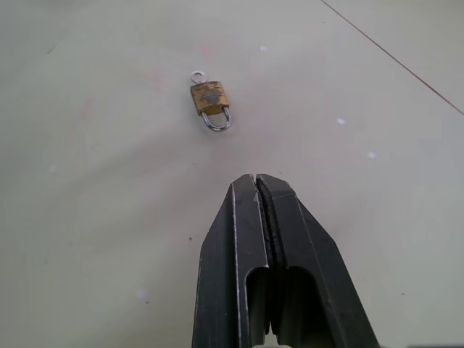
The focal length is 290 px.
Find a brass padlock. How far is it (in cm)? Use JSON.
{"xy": [208, 94], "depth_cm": 20.3}
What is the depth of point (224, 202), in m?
0.077
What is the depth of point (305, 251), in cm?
6.2
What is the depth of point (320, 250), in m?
0.063
